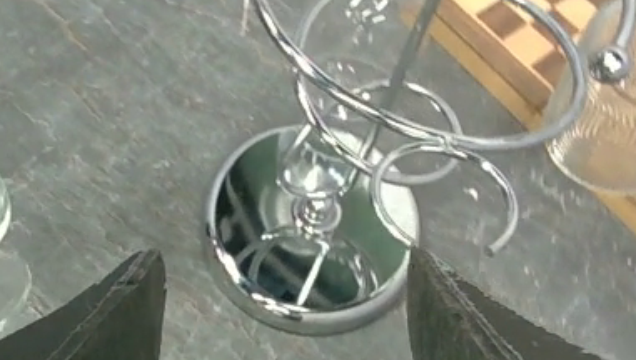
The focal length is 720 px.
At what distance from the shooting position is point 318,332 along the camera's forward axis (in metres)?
0.448

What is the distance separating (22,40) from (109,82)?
74 mm

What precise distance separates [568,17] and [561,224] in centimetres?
17.3

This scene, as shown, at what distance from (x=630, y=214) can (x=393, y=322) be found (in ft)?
0.630

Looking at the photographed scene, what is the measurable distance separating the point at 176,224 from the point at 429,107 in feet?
0.690

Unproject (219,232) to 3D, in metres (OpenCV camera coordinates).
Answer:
(-0.063, 0.033, 0.457)

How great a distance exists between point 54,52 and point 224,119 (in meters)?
0.136

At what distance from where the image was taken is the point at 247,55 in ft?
1.787

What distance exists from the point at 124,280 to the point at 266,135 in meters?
0.378

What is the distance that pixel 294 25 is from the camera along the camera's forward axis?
0.564 metres

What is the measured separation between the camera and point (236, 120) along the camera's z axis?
0.515 m

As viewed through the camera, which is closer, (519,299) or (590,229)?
(519,299)

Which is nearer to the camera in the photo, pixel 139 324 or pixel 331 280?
pixel 139 324

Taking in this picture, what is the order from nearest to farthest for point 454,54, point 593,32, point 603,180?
point 593,32 < point 603,180 < point 454,54

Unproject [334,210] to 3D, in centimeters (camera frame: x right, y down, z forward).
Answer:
(1.0, 2.0, 46.1)

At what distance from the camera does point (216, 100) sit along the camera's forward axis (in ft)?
1.710

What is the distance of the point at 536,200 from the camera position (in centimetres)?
52.3

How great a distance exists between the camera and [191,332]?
0.440 m

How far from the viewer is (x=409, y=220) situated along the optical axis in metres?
0.481

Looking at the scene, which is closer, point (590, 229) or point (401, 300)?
point (401, 300)

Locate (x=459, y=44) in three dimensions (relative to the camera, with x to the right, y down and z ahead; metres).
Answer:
(0.109, -0.105, 0.562)

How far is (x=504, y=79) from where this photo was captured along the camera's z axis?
545 mm

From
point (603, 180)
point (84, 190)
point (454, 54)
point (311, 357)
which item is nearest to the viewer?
point (603, 180)
